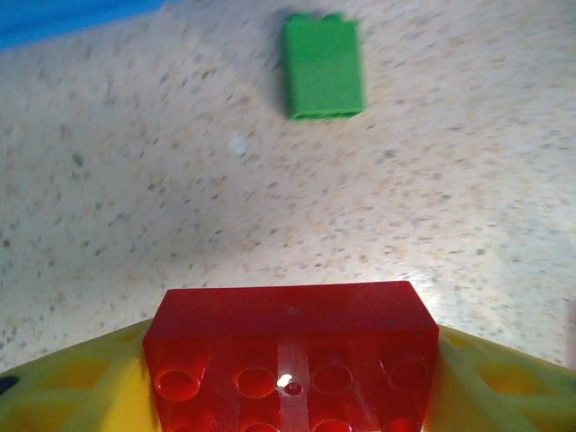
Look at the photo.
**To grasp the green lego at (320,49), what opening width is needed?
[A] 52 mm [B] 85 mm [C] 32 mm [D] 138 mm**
C

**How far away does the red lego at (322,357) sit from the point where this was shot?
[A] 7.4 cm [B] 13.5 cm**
A

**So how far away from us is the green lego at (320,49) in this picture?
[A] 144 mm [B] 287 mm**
A

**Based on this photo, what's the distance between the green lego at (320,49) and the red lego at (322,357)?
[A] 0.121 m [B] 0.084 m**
A

